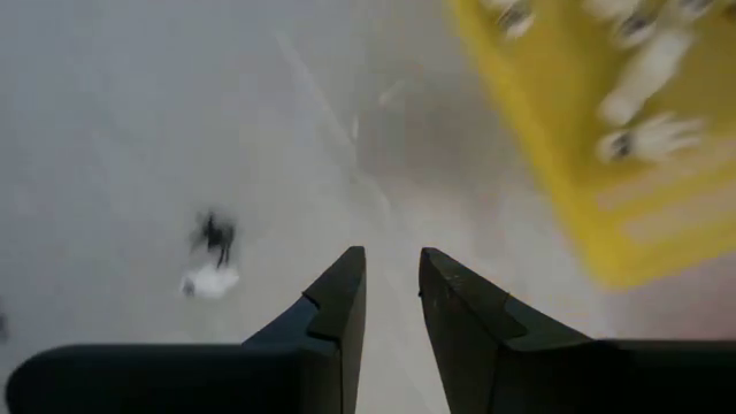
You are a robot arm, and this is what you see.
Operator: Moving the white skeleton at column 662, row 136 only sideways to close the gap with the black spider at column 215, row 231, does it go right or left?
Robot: left
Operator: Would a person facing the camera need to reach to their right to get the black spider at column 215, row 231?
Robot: yes
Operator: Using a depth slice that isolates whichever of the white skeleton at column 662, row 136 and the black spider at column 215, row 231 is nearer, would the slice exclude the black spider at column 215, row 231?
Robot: yes
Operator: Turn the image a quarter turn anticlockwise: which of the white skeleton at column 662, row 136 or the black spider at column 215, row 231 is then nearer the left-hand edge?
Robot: the white skeleton
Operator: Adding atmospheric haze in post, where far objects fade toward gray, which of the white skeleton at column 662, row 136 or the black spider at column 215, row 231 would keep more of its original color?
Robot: the white skeleton
